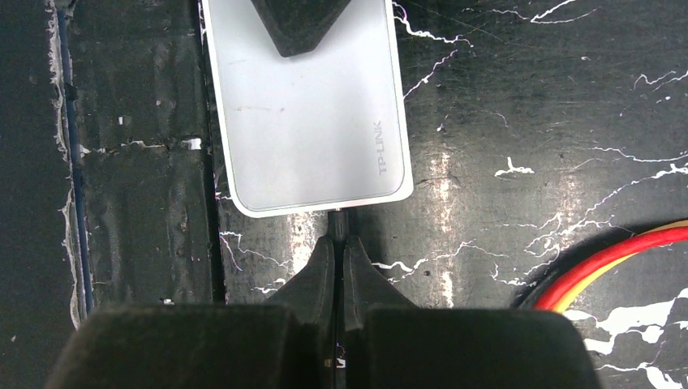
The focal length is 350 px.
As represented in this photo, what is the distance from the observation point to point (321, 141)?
0.130 m

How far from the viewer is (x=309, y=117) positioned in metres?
0.130

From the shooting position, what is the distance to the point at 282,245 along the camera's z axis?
0.518 ft

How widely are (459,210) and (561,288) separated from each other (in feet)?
0.166

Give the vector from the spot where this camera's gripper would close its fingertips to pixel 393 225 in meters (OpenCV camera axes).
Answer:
(0.029, -0.006, 0.005)

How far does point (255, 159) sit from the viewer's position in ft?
0.433

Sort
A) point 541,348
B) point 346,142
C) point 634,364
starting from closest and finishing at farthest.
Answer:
point 541,348 < point 346,142 < point 634,364

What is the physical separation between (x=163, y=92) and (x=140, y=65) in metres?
0.017

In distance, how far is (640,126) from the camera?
14.5cm

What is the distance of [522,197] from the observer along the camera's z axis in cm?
15.0

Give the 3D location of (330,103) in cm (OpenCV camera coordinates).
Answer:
(-0.5, -3.5, 12.9)

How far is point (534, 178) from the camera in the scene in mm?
149

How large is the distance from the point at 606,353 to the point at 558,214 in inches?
2.54

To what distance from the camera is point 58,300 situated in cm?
16.5

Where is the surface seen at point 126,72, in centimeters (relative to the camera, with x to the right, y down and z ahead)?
(-10.1, -5.8, 16.1)

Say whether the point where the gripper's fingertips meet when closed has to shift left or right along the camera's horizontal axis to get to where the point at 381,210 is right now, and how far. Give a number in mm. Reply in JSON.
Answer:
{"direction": "right", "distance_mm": 24}

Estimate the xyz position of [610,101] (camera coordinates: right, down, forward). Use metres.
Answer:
(0.111, -0.040, 0.145)

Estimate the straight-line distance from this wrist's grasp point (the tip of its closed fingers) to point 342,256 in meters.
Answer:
0.029

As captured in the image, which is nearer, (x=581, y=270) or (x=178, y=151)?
(x=581, y=270)

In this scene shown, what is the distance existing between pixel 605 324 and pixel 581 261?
0.098ft

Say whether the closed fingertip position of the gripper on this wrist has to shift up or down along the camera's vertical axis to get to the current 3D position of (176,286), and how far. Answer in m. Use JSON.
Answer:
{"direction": "down", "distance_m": 0.024}

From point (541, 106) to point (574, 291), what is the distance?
77mm

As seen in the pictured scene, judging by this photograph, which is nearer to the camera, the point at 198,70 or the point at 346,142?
the point at 346,142

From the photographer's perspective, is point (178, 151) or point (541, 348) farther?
point (178, 151)

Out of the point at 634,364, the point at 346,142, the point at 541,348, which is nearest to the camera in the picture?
the point at 541,348

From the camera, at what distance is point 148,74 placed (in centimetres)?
16.1

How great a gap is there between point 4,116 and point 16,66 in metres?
0.024
